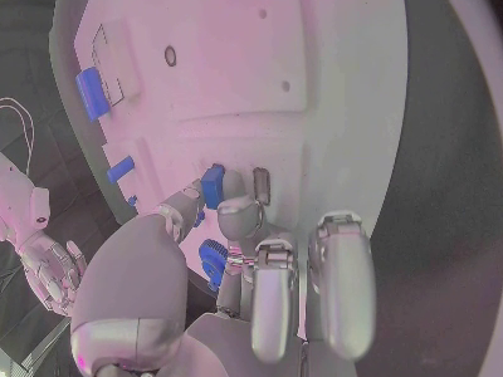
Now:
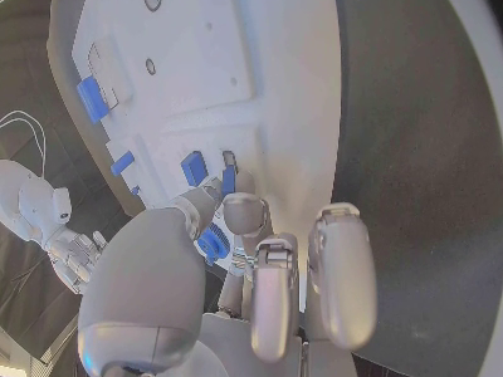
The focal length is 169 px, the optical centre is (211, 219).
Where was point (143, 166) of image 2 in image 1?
[145, 175]
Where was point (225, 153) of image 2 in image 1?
[257, 171]
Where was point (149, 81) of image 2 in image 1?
[166, 74]
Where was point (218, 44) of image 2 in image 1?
[271, 38]
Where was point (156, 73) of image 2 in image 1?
[177, 65]
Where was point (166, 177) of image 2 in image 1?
[171, 190]
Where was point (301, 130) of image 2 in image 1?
[353, 155]
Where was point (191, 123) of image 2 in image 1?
[216, 130]
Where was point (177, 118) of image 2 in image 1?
[197, 123]
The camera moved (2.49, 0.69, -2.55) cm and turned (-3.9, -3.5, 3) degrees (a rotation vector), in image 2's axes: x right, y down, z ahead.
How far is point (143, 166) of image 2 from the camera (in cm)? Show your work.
Match in image 1: (145, 175)
Lens distortion: too large to triangulate
Depth by eye ≈ 23.7 cm
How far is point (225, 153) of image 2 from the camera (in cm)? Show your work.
Match in image 1: (257, 171)
Lens distortion: too large to triangulate
Depth by eye ≈ 12.9 cm
